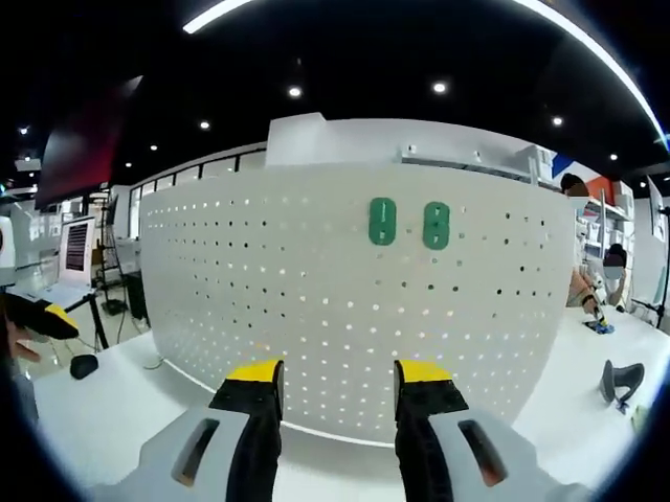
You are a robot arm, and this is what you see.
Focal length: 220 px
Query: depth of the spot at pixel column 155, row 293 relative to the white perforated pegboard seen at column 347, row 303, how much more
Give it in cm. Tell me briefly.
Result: by 9.9 cm
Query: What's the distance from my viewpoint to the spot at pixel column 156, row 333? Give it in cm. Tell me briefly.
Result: Somewhere near 34.5 cm.
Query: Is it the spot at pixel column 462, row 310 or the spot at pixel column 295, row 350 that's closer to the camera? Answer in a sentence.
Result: The spot at pixel column 462, row 310 is closer.
